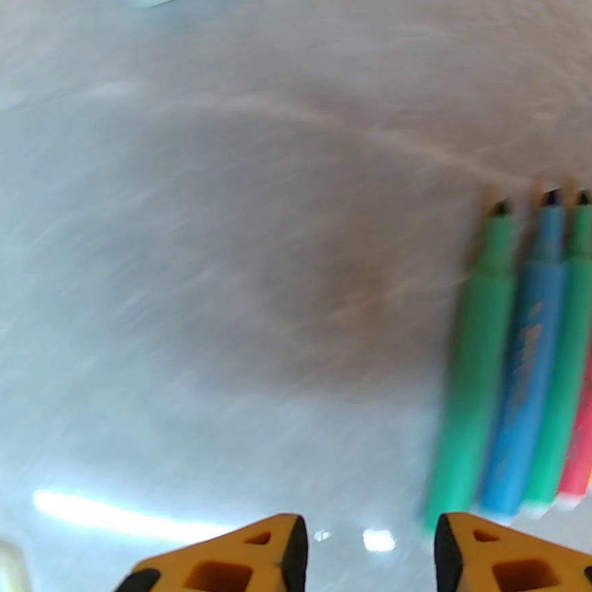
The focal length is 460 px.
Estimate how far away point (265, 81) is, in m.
0.133
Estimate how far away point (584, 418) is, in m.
0.146
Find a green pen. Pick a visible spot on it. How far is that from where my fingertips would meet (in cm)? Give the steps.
Where the fingertips would meet: pixel (371, 519), depth ≈ 9.0 cm
Green pen: pixel (487, 299), depth ≈ 13.9 cm
Ahead = object depth − fingertip depth = 13.9 − 9.0 = 4.9 cm
Right of the fingertips ≈ 3.7 cm
Down from the fingertips ≈ -4.7 cm
Total distance = √(ahead² + right² + down²) = √(4.9² + 3.7² + (-4.7)²) = 7.7 cm
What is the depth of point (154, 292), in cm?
13.0
